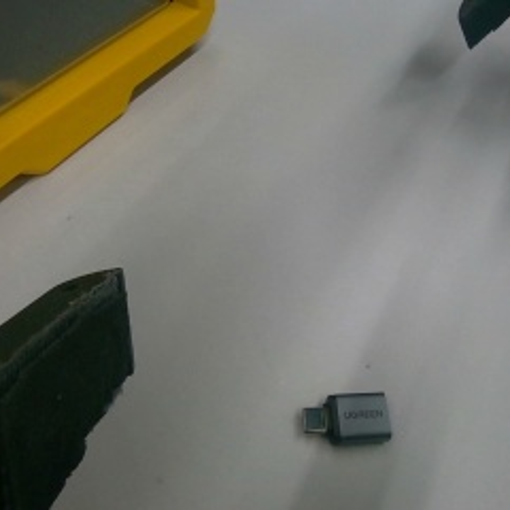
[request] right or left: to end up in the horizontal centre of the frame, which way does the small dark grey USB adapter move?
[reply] left
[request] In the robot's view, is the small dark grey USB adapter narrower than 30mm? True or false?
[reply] true
